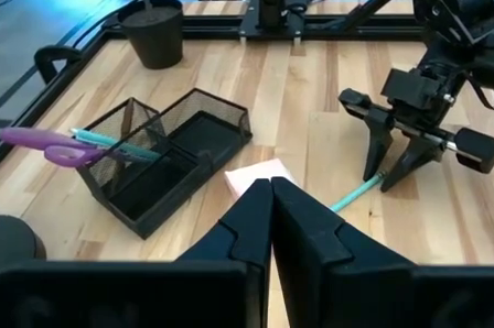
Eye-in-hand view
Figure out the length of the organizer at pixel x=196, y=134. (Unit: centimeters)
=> about 21.1 centimeters
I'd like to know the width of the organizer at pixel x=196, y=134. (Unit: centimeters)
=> about 14.0 centimeters
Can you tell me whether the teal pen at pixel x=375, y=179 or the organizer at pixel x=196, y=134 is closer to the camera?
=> the teal pen
